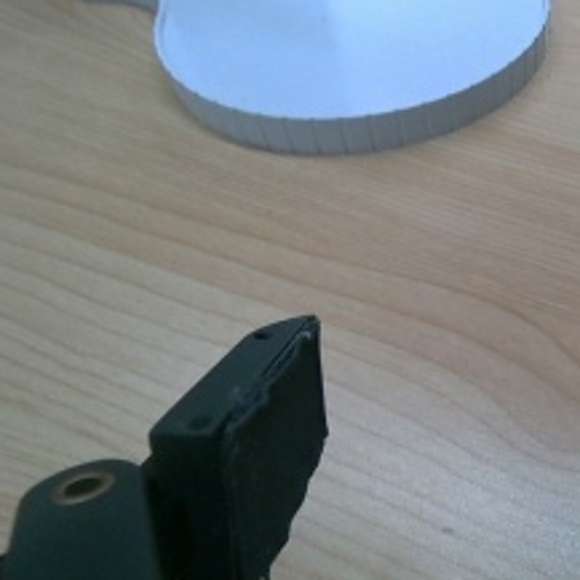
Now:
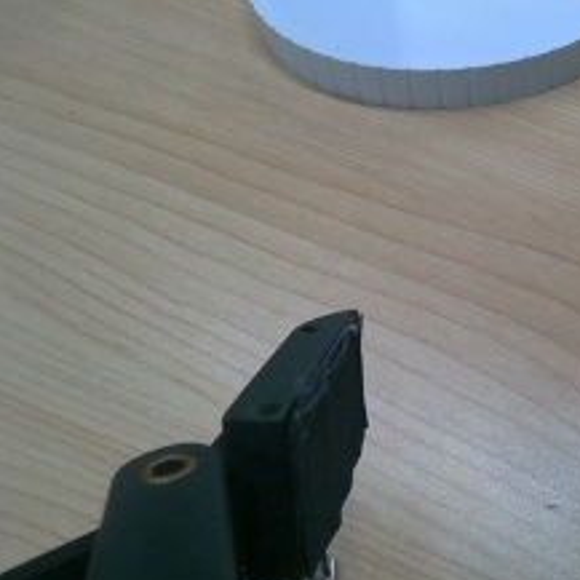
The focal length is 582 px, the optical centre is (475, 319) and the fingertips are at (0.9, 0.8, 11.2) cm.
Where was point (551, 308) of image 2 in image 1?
[449, 339]
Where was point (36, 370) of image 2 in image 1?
out of view
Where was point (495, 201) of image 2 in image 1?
[398, 240]
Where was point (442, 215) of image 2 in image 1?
[347, 256]
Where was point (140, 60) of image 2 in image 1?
[50, 116]
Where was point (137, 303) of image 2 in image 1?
[42, 358]
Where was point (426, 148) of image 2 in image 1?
[331, 192]
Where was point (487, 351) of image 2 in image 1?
[388, 384]
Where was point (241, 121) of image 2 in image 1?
[152, 173]
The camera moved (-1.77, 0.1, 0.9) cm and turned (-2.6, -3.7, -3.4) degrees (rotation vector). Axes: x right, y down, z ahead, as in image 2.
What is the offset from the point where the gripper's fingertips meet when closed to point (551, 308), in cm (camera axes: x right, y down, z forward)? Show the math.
In image 1: (449, 339)
Lens distortion: small
Corrected for the turn = (449, 339) rotated by (2.6, 3.7, 3.4) degrees = (486, 312)
Parallax in x = 486 - 551 = -65 px
Pixels from centre = 486 - 475 = 11 px
Depth = (focal length * move right - pixels from centre * move ahead) / parallax = (582 * (-1.77) - 11 * 0.9) / (-65) = (-1030.14 - 9.9) / (-65) = -1040.04 / (-65) = 16.0 cm
Right of the camera = (x - centre x) * depth / focal length = (551 - 475) * 16.0 / 582 = 2.1 cm
Down from the camera = (y - centre y) * depth / focal length = (308 - 319) * 16.0 / 582 = -0.3 cm
Offset = (right, down, depth) - fingertips = (2.1, -0.3, 16.0) - (0.9, 0.8, 11.2) = (1.2, -1.1, 4.8) cm
Between the fingers? no
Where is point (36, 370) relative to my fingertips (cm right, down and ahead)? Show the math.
In image 1: out of view, so can't triangulate
Estimated depth ≈ 15.7 cm
Right of the camera ≈ -12.0 cm
Down from the camera ≈ 1.4 cm
Offset = (right, down, depth) - fingertips = (-12.0, 1.4, 15.7) - (0.9, 0.8, 11.2) = (-12.9, 0.6, 4.5) cm
Between the fingers? no
